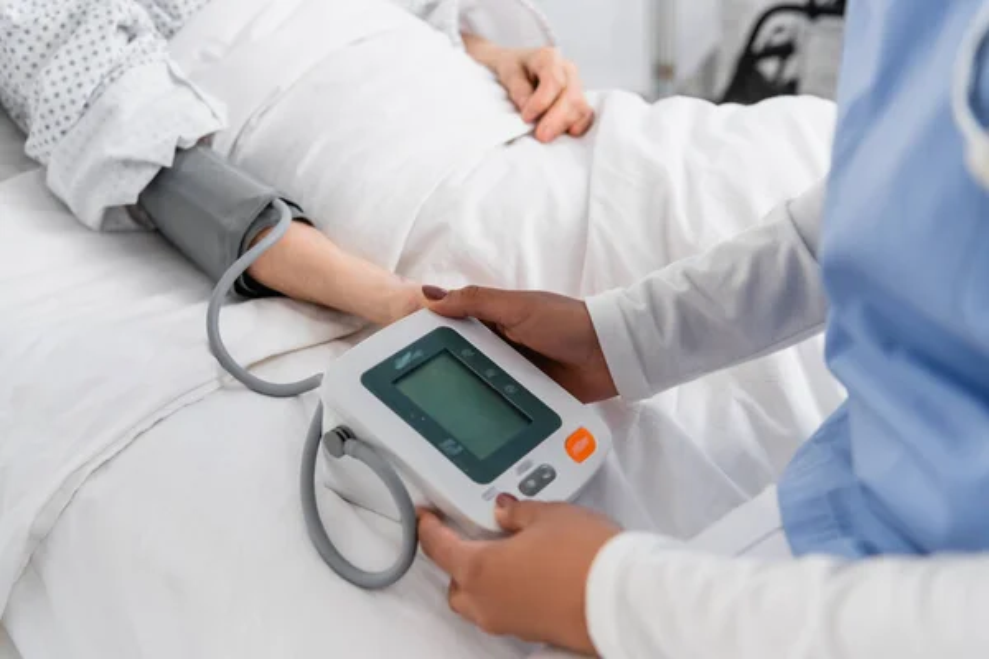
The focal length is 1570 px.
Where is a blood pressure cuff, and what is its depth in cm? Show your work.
Position in the image: (211, 213)
Opposite edges: (162, 170), (277, 294)
Size in the image = sqrt((277 - 162)^2 + (294 - 170)^2) = 169 px
Physical size ≈ 10.0 cm
Distance = focal length * physical size / size in the image = 1570 * 10.0 / 169 = 92.9 cm
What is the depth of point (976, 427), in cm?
62.2
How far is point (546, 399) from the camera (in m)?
0.77
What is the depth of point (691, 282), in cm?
80.3
